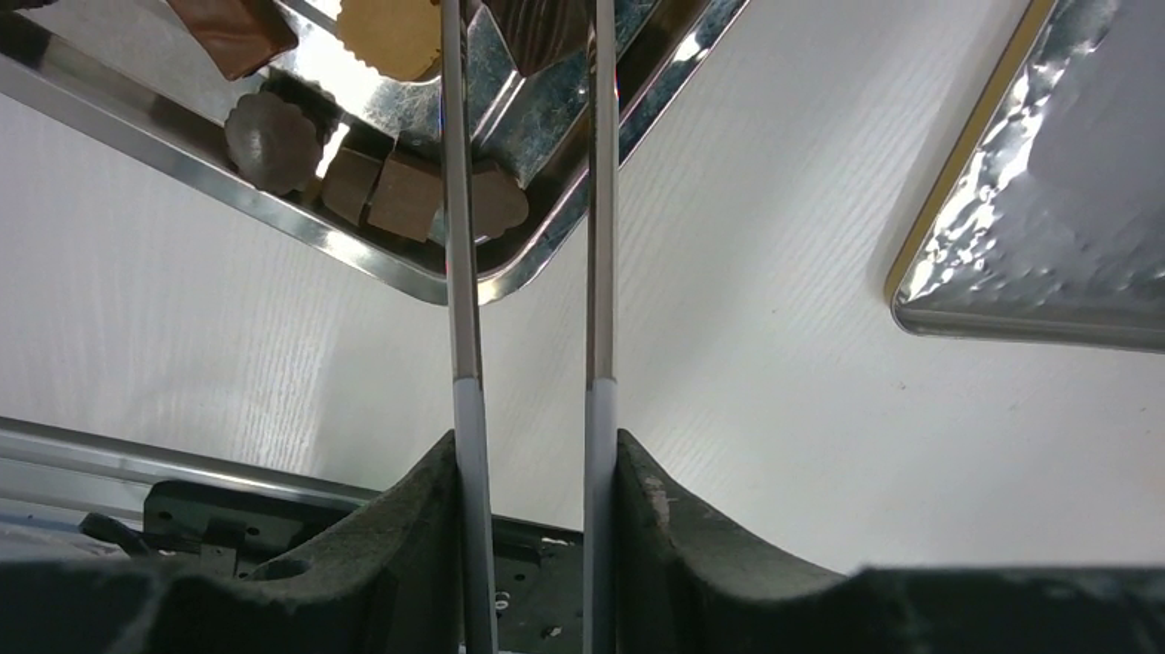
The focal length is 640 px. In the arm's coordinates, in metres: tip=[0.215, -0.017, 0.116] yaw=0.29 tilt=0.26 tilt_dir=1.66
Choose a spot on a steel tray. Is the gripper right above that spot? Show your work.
Steel tray: at (98, 60)
Spot straight below the gripper: (525, 248)
Error right in the picture: about -0.126 m
Error up in the picture: about 0.064 m
Picture right, in the arm's axes = (cos(yaw), sin(yaw)) = (cos(0.29), sin(0.29)) = (0.958, 0.286)
Picture up, in the arm's axes = (-sin(yaw), cos(yaw)) = (-0.286, 0.958)
Move = error right * picture right + error up * picture up = -0.126 * (0.958, 0.286) + 0.064 * (-0.286, 0.958) = (-0.139, 0.025) m
New position = tip + move = (0.215, -0.017) + (-0.139, 0.025) = (0.076, 0.008) m
Distance to move = sqrt((-0.139)^2 + 0.025^2) = 0.141 m
Lined up (within 0.02 m)? 0.141 >= 0.02, so no
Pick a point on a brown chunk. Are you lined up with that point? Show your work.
Brown chunk: at (350, 177)
Spot straight below the gripper: (525, 248)
Error right in the picture: about -0.055 m
Error up in the picture: about 0.030 m
Picture right, in the arm's axes = (cos(yaw), sin(yaw)) = (cos(0.29), sin(0.29)) = (0.958, 0.286)
Picture up, in the arm's axes = (-sin(yaw), cos(yaw)) = (-0.286, 0.958)
Move = error right * picture right + error up * picture up = -0.055 * (0.958, 0.286) + 0.030 * (-0.286, 0.958) = (-0.061, 0.013) m
New position = tip + move = (0.215, -0.017) + (-0.061, 0.013) = (0.154, -0.004) m
Distance to move = sqrt((-0.061)^2 + 0.013^2) = 0.062 m
Lined up (within 0.02 m)? 0.062 >= 0.02, so no
